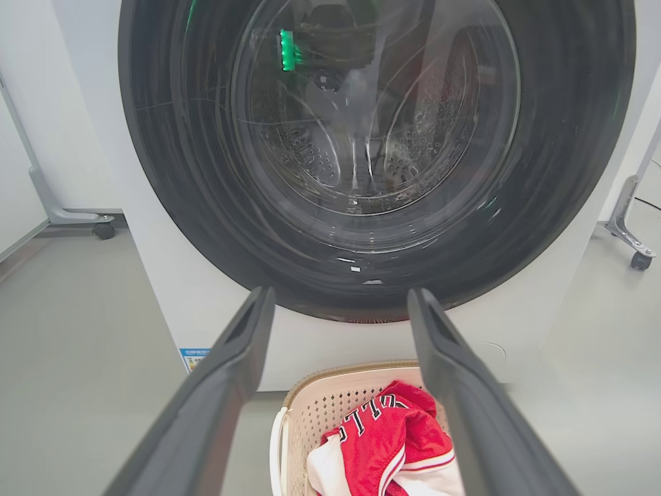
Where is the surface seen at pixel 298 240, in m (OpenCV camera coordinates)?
(-0.038, -0.008, 0.404)

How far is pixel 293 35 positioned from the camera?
1.051ft

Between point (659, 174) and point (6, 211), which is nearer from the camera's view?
point (6, 211)

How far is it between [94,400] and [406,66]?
2.393ft

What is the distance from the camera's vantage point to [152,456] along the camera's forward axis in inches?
2.24

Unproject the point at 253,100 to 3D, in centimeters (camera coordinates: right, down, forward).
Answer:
(-8.0, -15.4, 35.2)

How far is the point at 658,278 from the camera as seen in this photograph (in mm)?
864

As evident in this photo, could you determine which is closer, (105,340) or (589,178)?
(589,178)

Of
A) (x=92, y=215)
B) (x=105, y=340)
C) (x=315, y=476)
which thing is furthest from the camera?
(x=92, y=215)

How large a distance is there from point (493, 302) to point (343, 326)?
218 mm

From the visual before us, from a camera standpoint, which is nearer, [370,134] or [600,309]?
[370,134]

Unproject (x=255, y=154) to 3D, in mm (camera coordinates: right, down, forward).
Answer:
(-84, -104, 380)

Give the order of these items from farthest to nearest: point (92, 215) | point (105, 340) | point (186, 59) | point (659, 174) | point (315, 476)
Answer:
point (659, 174) → point (92, 215) → point (105, 340) → point (315, 476) → point (186, 59)

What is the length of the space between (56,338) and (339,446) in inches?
26.30

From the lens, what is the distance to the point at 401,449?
0.393 meters

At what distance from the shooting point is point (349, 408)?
501 mm

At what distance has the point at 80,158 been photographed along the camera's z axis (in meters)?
0.941

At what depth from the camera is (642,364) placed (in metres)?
0.636

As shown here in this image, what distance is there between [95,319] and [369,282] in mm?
698

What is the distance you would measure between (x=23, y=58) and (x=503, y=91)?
3.514 feet

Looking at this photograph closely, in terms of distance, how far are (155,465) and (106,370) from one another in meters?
0.754

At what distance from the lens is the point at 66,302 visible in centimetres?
82.4

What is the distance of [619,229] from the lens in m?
1.002
